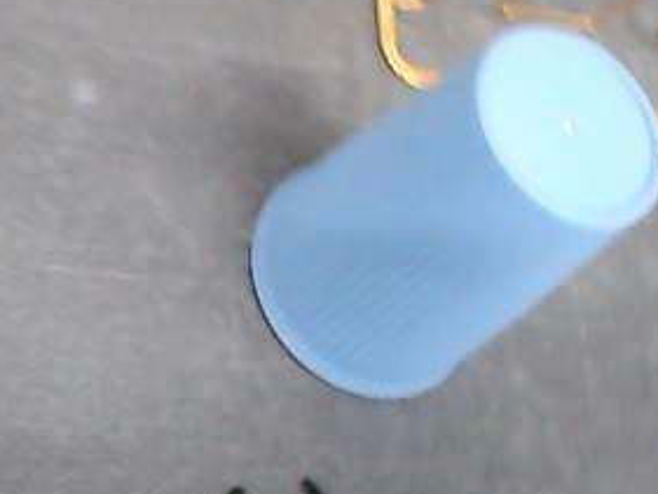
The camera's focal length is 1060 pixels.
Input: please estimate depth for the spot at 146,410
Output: 30.6 cm.
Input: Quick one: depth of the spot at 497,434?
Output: 35.7 cm.
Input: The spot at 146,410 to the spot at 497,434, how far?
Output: 12.1 cm.
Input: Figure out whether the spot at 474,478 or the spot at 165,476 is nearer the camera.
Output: The spot at 165,476.
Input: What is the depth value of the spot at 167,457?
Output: 30.3 cm.
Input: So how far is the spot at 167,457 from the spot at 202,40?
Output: 14.8 cm.
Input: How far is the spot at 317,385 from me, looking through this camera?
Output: 33.5 cm.
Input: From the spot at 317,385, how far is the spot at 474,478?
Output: 6.0 cm.
